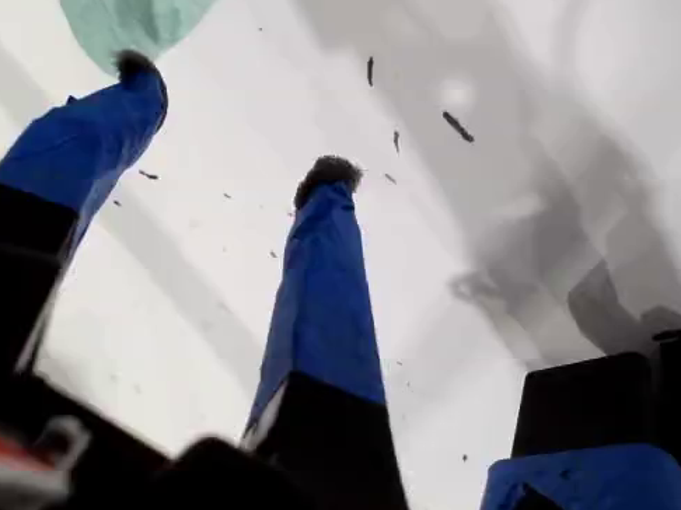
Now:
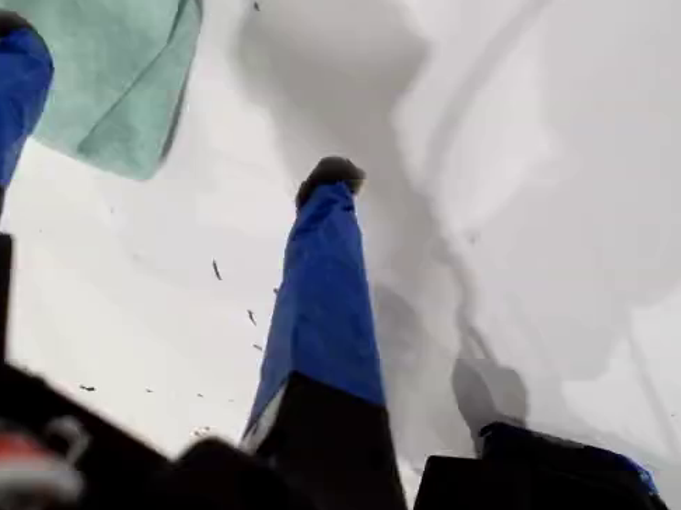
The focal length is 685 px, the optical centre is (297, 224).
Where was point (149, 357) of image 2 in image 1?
[274, 172]
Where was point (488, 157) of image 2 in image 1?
out of view
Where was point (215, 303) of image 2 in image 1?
[386, 128]
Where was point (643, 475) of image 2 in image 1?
out of view
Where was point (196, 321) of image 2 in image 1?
[353, 144]
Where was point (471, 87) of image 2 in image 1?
out of view
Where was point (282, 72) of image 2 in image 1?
out of view
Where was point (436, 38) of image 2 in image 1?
out of view
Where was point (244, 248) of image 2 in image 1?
[457, 65]
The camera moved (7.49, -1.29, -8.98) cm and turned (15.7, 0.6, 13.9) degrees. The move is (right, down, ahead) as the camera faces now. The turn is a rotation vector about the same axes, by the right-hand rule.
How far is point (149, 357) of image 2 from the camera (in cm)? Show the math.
Match in image 1: (274, 172)
Lens distortion: small
Corrected for the turn = (274, 172) rotated by (-15.7, -0.6, -13.9) degrees = (277, 368)
Shift in x = 277 − 149 = 128 px
Pixels from centre = 277 − 297 = -20 px
Depth = (focal length × move right − pixels from centre × move ahead) / shift = (685 × 7.49 − (-20) × (-8.98)) / 128 = (5130.65 − 179.6) / 128 = 4951.05 / 128 = 38.7 cm
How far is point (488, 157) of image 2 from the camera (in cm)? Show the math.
Match in image 1: out of view, so can't triangulate
Depth by eye ≈ 29.9 cm
